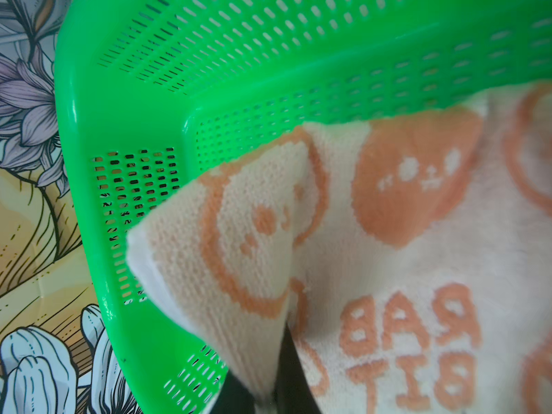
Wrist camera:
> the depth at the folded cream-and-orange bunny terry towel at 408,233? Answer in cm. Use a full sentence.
The camera sees the folded cream-and-orange bunny terry towel at 408,233 at a depth of 8.2 cm.
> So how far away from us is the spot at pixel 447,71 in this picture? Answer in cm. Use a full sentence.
The range from the camera to the spot at pixel 447,71 is 10.9 cm.
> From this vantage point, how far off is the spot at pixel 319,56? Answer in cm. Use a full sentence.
The z-distance from the camera to the spot at pixel 319,56 is 13.2 cm.
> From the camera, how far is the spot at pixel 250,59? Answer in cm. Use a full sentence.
The distance between the lens and the spot at pixel 250,59 is 14.1 cm.
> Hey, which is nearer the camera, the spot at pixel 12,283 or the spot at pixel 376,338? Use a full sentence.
Between the spot at pixel 12,283 and the spot at pixel 376,338, the one more in the foreground is the spot at pixel 376,338.
